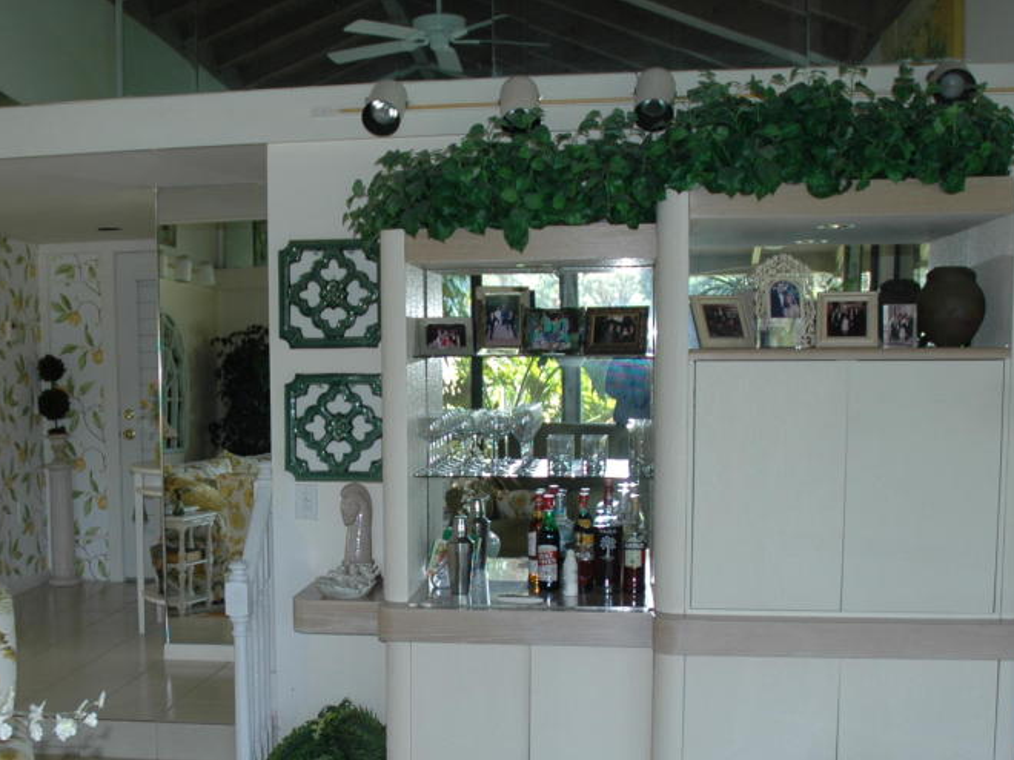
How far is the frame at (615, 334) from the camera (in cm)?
442.8
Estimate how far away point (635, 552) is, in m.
4.174
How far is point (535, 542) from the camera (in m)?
4.589
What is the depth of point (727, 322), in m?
3.999
